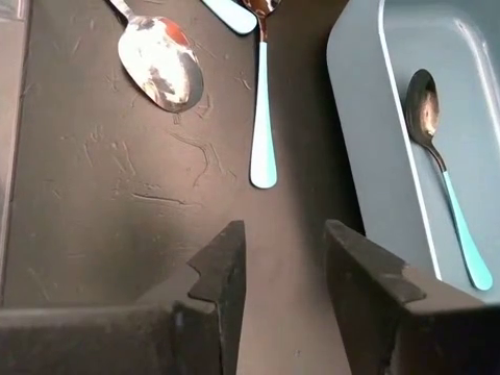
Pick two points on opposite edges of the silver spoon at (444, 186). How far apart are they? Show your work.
Real size ≈ 16.2 cm
Edges: (412, 76), (474, 286)
Apparent size = sqrt((474 - 412)^2 + (286 - 76)^2) = 219 px
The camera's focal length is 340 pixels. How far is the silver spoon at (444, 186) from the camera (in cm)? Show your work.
Depth = focal length * real size / apparent size = 340 * 16.2 / 219 = 25.2 cm
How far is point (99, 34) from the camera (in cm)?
20.2
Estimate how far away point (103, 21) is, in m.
0.204
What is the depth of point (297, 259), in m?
0.220
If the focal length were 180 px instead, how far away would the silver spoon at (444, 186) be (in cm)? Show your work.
Depth = focal length * real size / apparent size = 180 * 16.2 / 219 = 13.3 cm
